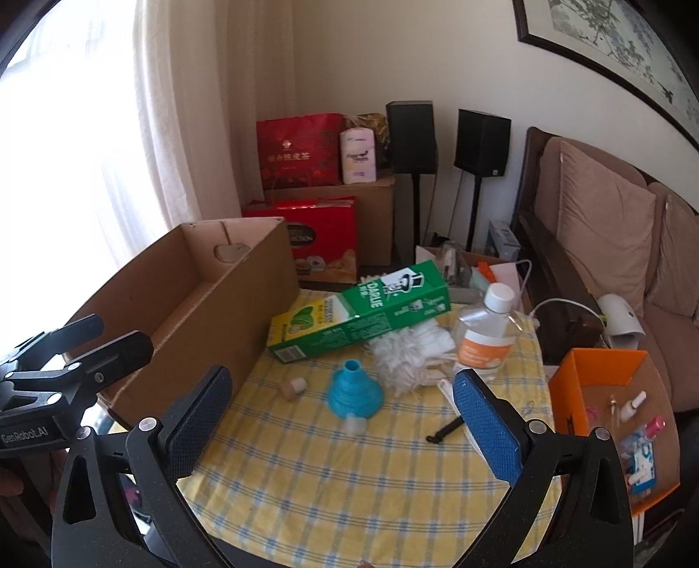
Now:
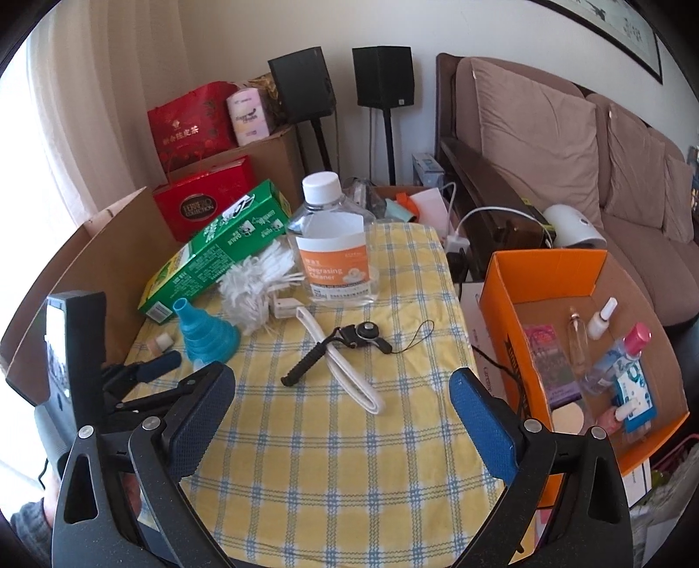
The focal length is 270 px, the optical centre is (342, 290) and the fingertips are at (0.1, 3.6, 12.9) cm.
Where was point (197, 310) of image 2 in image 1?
[363, 373]
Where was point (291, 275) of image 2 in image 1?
[447, 354]
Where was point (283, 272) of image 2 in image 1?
[442, 351]
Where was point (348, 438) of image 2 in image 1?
[475, 483]
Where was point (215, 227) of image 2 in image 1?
[378, 293]
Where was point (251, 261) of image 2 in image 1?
[409, 333]
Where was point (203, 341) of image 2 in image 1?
[359, 399]
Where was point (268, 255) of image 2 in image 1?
[425, 331]
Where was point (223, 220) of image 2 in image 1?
[387, 289]
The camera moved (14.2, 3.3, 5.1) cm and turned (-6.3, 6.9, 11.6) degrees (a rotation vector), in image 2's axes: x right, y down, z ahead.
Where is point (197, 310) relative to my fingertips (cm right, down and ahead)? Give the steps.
Same point in image 1: (363, 373)
Lens distortion: too large to triangulate
Estimated depth ~ 23.2 cm
Right of the camera ~ -13.9 cm
Down from the camera ~ 2.0 cm
From the fingertips = (right, down, depth) - fingertips = (-13.9, 2.0, 23.2) - (0.1, 3.6, 12.9) = (-14.0, -1.6, 10.3) cm
Would the fingertips close on that exact spot? no
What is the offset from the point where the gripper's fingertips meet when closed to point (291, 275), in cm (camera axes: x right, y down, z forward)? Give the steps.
Same point in image 1: (447, 354)
Lens distortion: too large to triangulate
Estimated depth ~ 25.2 cm
Right of the camera = (x - centre x) * depth / focal length = (291 - 342) * 25.2 / 270 = -4.8 cm
Down from the camera = (y - centre y) * depth / focal length = (275 - 290) * 25.2 / 270 = -1.4 cm
From the fingertips = (right, down, depth) - fingertips = (-4.8, -1.4, 25.2) - (0.1, 3.6, 12.9) = (-4.9, -5.0, 12.3) cm
Would the fingertips close on that exact spot? no
